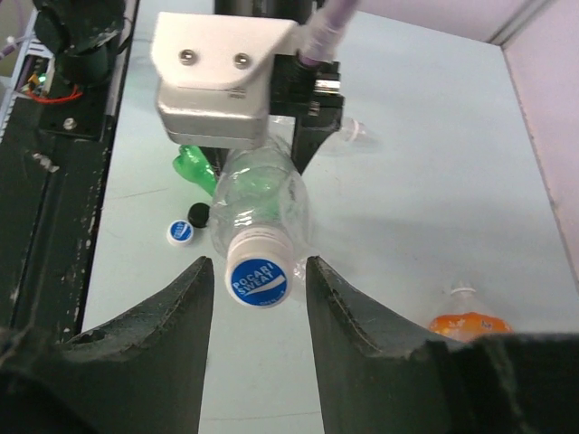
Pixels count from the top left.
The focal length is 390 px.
Distance of point [87, 317] from camera < 20 cm?
Answer:
nope
What depth would a depth sensor at the camera report for point [504, 163]?
Answer:
about 69.9 cm
Point [494, 106]: how much farther than point [301, 317]?
Answer:
about 27.9 cm
distance camera point [201, 138]
Answer:
about 15.1 cm
How far back from the lens is point [231, 375]?
Answer:
about 42.1 cm
Quick one: depth of point [383, 114]?
Answer:
about 64.8 cm
